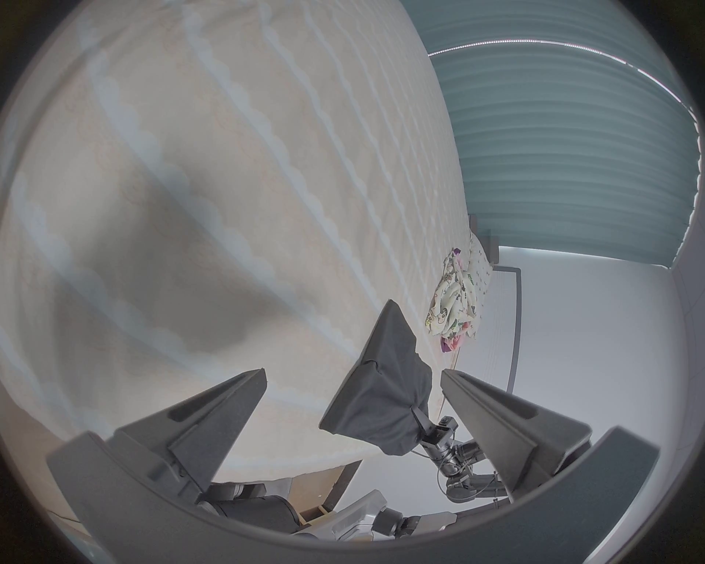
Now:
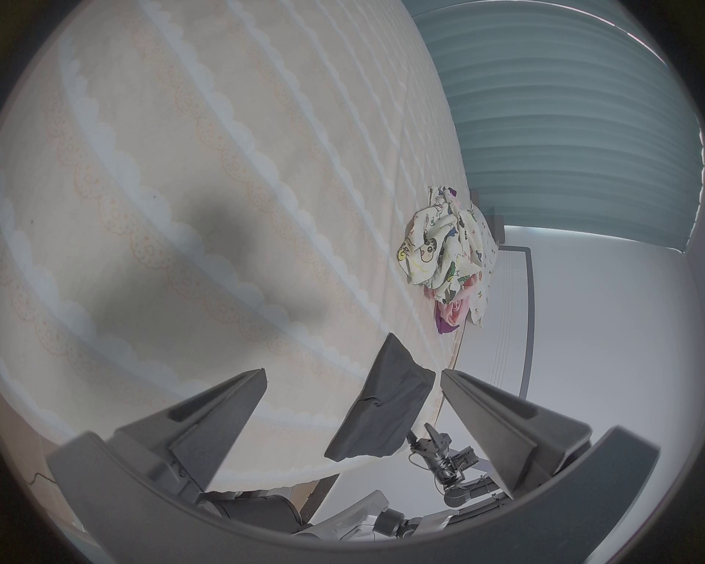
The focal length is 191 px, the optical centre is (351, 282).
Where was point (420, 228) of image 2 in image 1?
[439, 302]
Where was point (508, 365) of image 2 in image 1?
[496, 371]
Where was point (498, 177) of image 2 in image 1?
[495, 205]
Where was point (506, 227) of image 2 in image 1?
[500, 247]
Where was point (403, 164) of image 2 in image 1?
[432, 265]
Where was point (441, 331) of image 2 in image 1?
[444, 350]
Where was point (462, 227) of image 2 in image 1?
[463, 291]
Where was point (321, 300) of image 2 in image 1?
hidden
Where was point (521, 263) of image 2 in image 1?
[512, 282]
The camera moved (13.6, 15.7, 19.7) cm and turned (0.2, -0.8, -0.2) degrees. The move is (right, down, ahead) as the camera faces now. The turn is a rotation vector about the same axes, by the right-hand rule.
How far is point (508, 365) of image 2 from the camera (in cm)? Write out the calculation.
In image 1: (496, 371)
Lens distortion: too large to triangulate
Depth ≈ 80.3 cm
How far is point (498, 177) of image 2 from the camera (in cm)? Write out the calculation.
In image 1: (495, 205)
Lens distortion: too large to triangulate
Depth ≈ 113.1 cm
